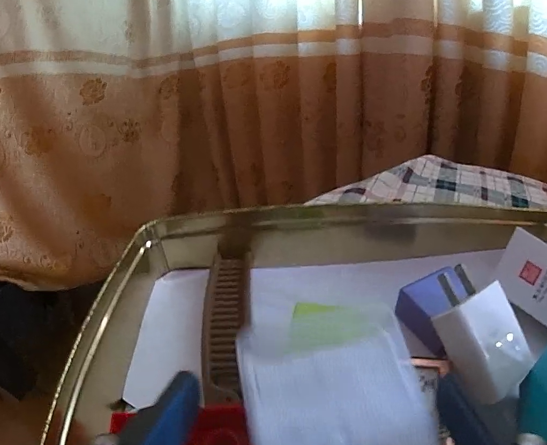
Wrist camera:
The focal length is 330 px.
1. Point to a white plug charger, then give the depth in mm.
x=485, y=343, 100 mm
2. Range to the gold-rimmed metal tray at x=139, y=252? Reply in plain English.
177 mm, roughly.
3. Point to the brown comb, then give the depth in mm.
x=225, y=317, 148 mm
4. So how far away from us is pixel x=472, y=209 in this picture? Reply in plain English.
177 mm or so.
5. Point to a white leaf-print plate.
I don't see a white leaf-print plate.
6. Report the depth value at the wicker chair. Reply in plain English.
I can't tell, because I don't see any wicker chair.
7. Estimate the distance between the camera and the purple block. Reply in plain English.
Maybe 145 mm.
